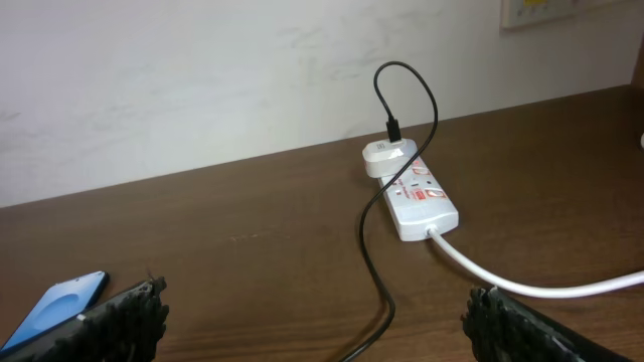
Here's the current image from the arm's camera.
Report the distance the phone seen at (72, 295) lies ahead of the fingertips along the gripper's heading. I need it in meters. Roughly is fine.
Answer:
0.21 m
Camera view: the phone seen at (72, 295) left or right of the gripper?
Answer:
left
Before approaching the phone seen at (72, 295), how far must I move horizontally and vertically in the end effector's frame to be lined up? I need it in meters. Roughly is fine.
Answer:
left: 0.29 m, down: 0.20 m
